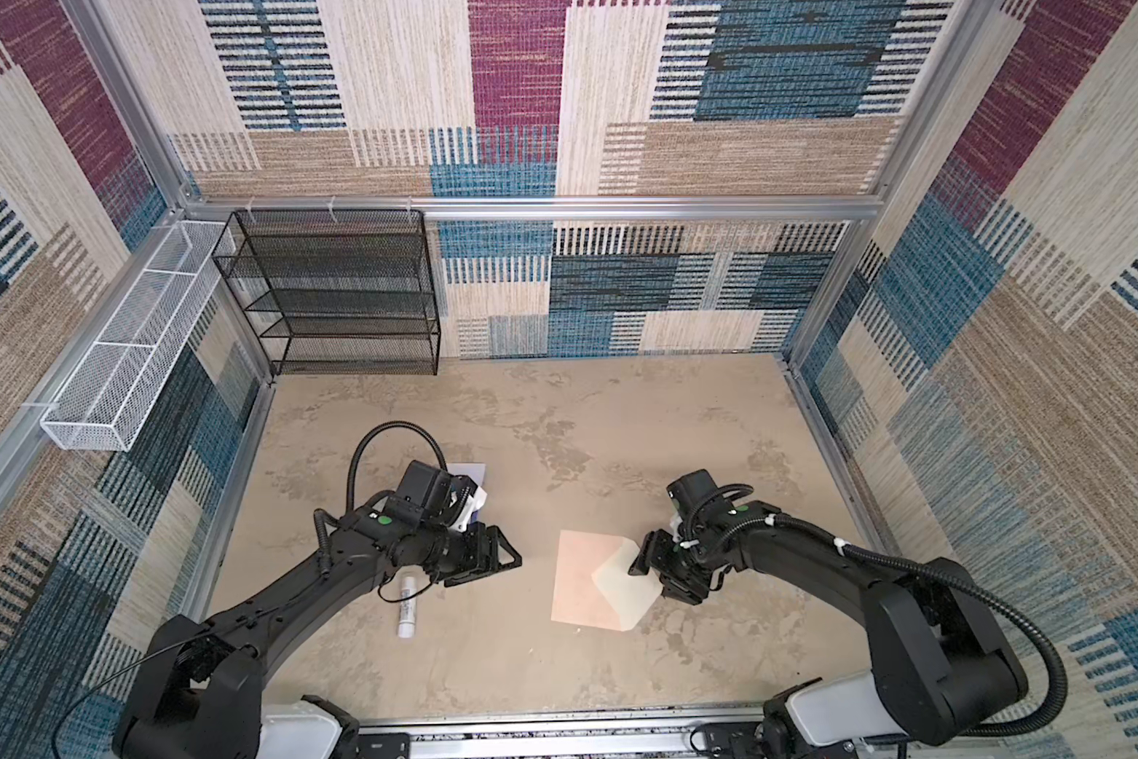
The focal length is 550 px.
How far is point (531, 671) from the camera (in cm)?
83.6
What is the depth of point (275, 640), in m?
0.462
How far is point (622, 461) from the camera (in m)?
1.045
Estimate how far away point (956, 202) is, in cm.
80.6
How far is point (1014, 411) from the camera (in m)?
0.723
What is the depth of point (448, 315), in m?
1.167
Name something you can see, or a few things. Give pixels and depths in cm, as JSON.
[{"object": "black wire shelf rack", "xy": [325, 290], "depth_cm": 111.7}, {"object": "white wire mesh basket", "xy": [105, 401], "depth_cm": 71.6}]
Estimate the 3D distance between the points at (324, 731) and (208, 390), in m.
0.687
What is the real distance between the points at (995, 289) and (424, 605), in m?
0.930
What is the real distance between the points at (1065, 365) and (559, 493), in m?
0.707
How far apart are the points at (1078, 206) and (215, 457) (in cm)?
132.9
